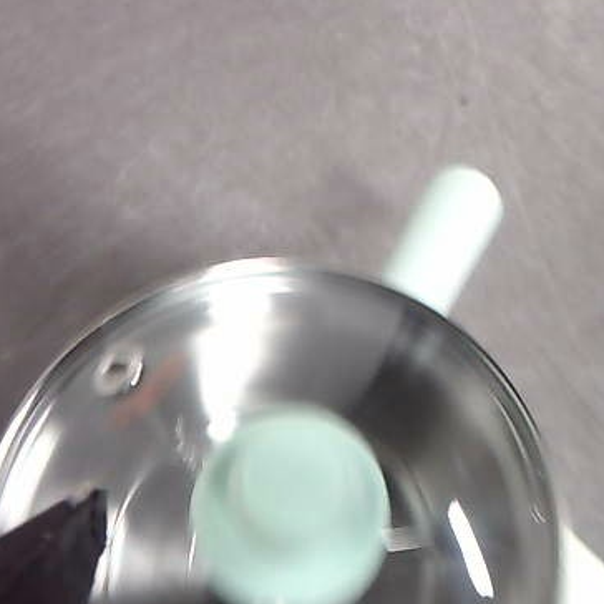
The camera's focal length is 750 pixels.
> Before I do anything, I need to know how wide the knob is.
~4.8cm
> Depth estimate for the knob, please.
~16.8cm
